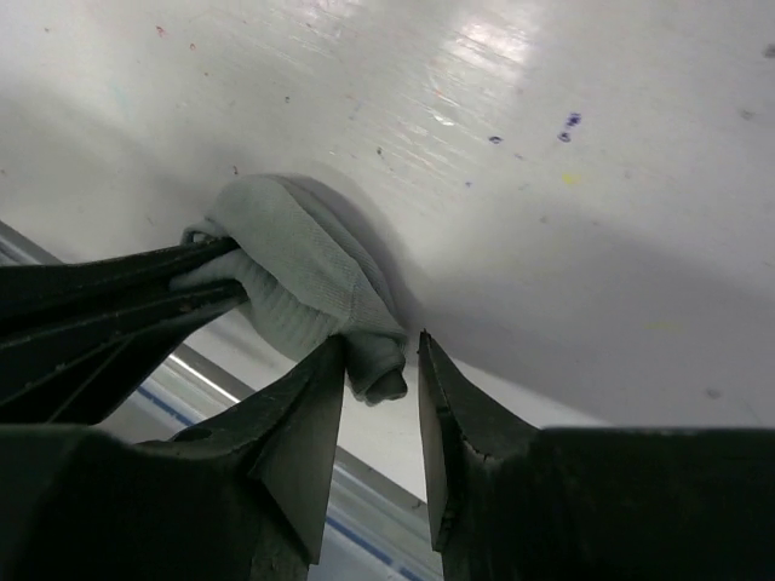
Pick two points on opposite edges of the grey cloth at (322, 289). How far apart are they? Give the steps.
Actual size ≈ 7.3 cm
Edge pixels: (206, 217), (406, 341)
Apparent size = √((406 − 206)² + (341 − 217)²) = 235 px
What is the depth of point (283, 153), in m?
0.139
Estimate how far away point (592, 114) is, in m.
0.094
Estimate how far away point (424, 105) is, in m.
0.110
